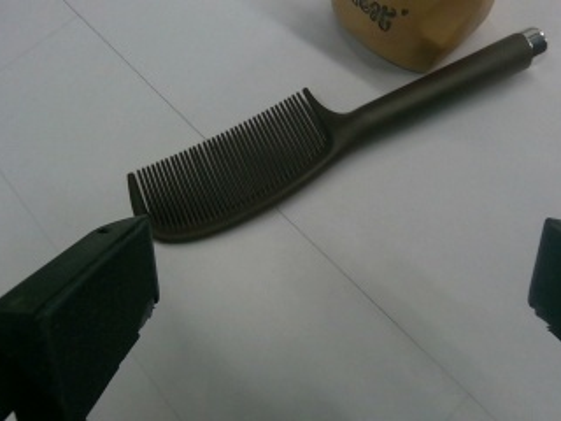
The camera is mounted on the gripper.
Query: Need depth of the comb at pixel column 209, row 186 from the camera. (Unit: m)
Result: 0.190 m from the camera.
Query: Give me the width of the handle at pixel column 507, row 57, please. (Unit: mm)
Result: Close to 15 mm.
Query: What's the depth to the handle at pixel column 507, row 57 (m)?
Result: 0.183 m, roughly.
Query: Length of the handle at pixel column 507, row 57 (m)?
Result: Around 0.115 m, longest side.
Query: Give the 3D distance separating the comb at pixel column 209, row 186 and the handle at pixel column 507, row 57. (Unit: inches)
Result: Around 6.2 in, point to point.
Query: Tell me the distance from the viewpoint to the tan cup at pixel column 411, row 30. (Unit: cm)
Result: It's 17.6 cm away.
